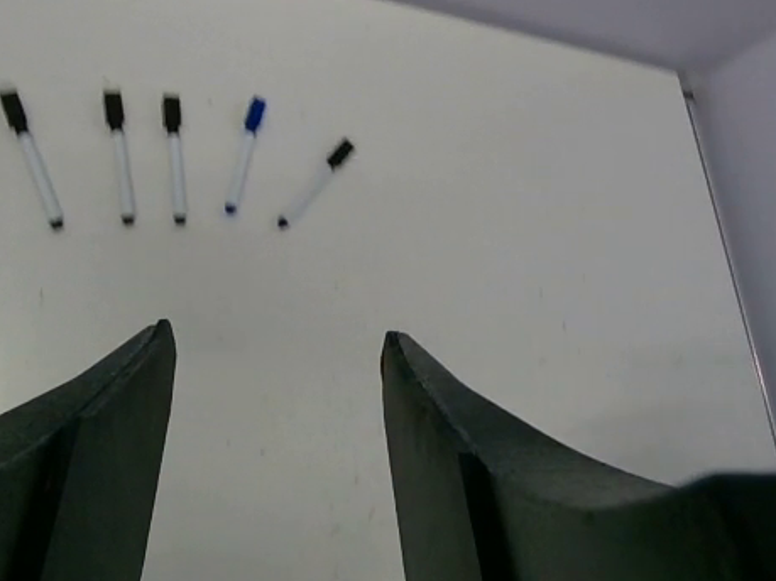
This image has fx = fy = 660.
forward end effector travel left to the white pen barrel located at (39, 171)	271 mm.
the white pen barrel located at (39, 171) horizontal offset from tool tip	Left by 189 mm.
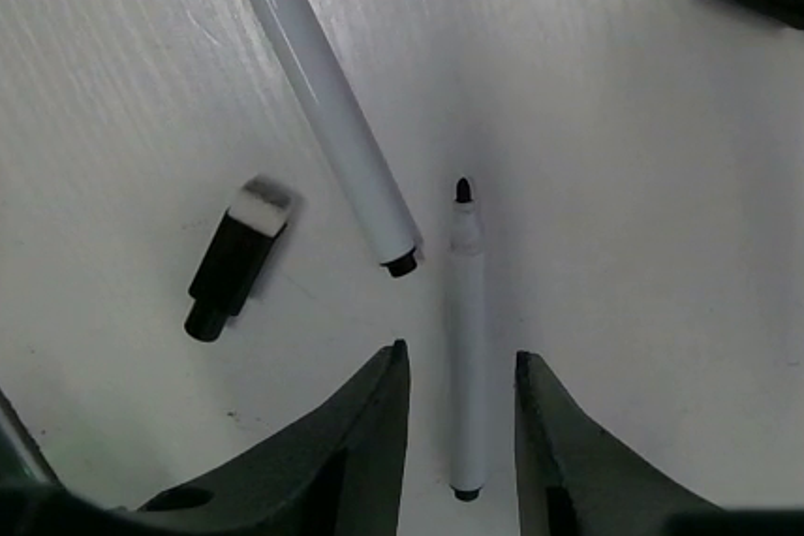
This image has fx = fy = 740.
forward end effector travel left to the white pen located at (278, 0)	60 mm.
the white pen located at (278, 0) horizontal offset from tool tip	Left by 39 mm.
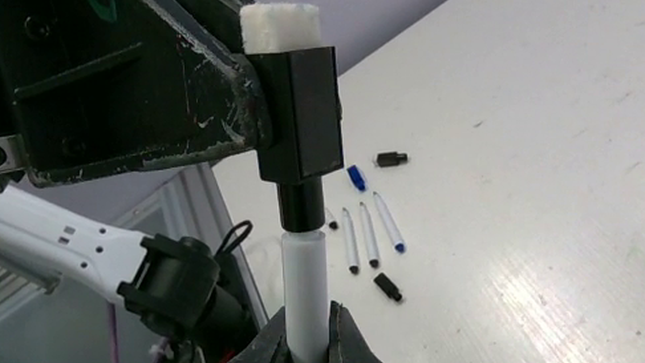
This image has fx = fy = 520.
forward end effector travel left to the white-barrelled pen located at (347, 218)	328 mm.
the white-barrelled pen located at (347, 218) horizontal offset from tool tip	Right by 19 mm.
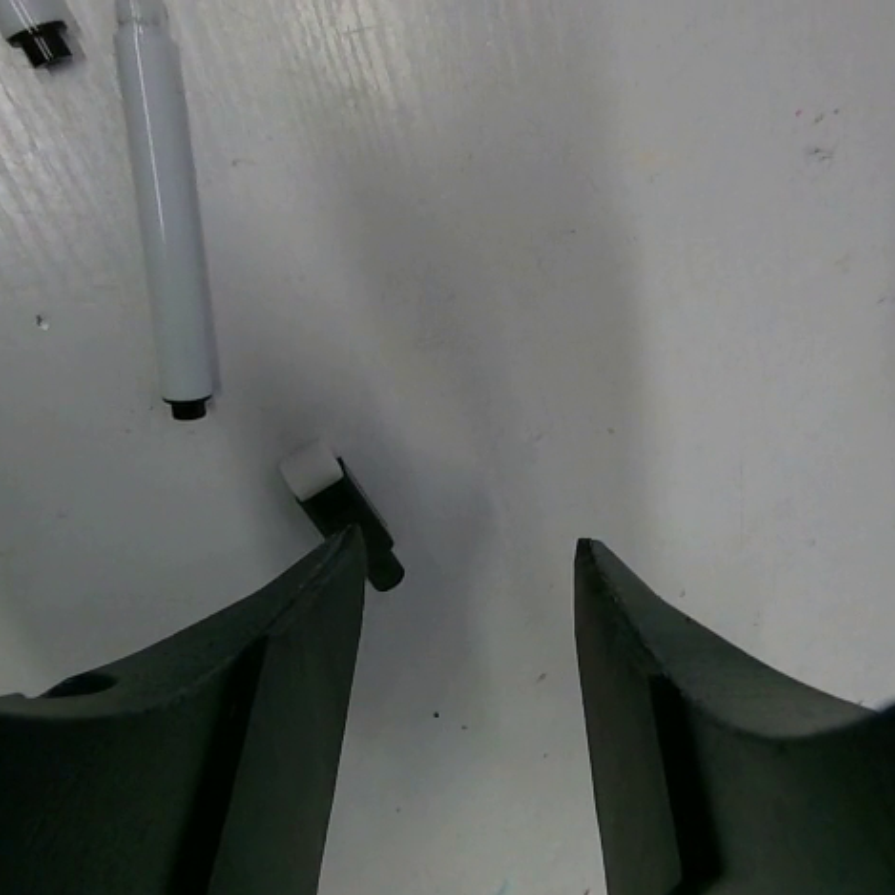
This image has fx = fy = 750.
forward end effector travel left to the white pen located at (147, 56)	56 mm.
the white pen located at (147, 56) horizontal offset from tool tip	Left by 57 mm.
